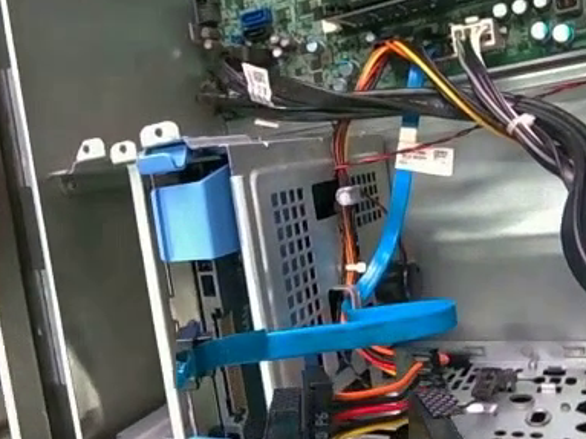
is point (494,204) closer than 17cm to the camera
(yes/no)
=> no
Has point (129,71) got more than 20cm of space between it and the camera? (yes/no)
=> yes
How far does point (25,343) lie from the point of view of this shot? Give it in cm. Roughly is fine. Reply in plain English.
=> About 24cm.
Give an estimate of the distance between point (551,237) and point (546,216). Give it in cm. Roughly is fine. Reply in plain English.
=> Just about 1cm.
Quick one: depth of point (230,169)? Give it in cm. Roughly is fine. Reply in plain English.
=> Its depth is about 21cm.
